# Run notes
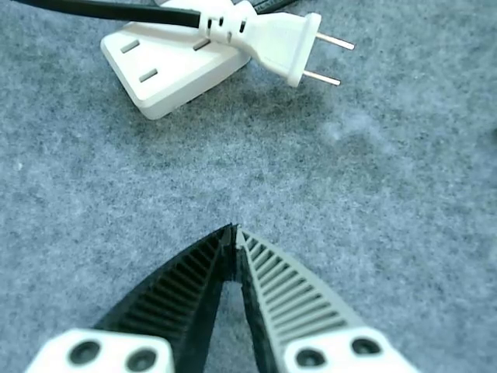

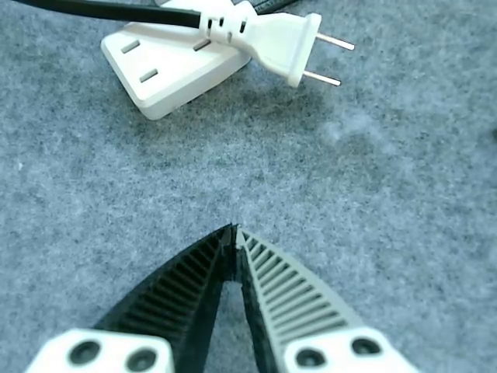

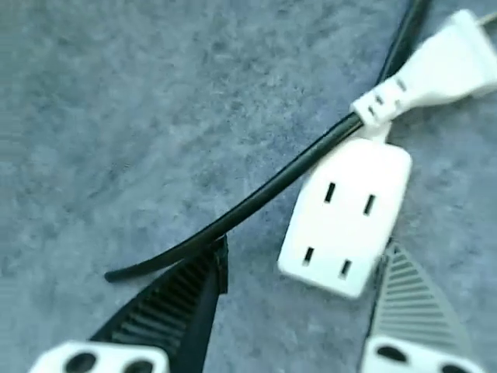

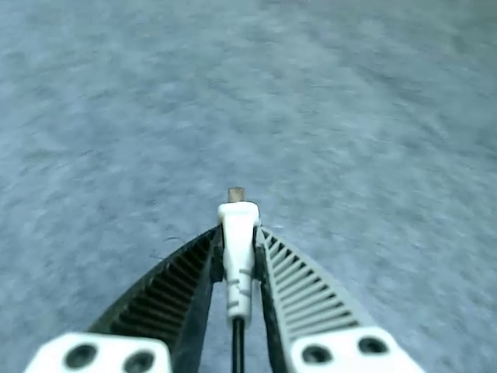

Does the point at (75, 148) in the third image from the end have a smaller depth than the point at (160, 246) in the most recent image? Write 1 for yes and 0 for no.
1
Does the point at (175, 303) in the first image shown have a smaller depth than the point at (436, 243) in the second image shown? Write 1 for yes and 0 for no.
1
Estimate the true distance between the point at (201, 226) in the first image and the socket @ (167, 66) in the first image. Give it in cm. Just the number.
5.9
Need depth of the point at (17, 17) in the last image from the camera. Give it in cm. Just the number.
22.4
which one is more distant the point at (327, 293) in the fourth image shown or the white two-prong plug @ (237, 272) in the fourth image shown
white two-prong plug @ (237, 272) in the fourth image shown
